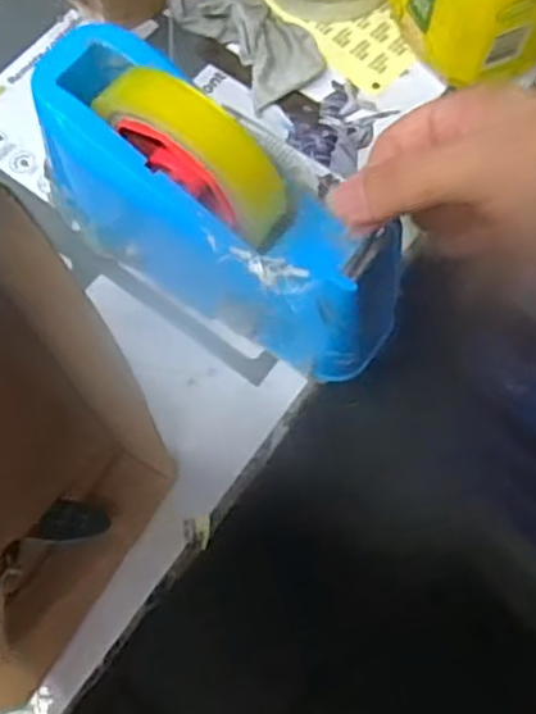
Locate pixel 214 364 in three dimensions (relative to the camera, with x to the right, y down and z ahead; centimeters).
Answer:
(-2.8, 0.3, 41.7)

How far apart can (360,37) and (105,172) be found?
21.9 cm

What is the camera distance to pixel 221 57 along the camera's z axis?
48.4cm

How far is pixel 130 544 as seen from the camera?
393 millimetres

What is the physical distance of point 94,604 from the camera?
38.7 centimetres

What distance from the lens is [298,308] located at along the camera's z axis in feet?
1.236

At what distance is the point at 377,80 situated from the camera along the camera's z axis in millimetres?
485

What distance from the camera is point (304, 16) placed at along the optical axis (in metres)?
0.496

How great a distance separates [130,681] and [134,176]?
0.390 meters

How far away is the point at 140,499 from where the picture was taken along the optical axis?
39.6 cm

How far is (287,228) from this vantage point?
14.05 inches

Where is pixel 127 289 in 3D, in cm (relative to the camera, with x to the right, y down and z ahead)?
(-7.7, -3.7, 42.6)

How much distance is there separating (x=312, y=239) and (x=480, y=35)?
16.8 cm

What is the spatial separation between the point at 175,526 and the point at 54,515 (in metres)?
0.061

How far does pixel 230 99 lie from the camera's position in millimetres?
474

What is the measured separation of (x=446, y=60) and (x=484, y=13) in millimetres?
52

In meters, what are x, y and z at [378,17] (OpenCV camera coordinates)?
(0.073, -0.221, 0.494)

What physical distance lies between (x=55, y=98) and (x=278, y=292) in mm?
139
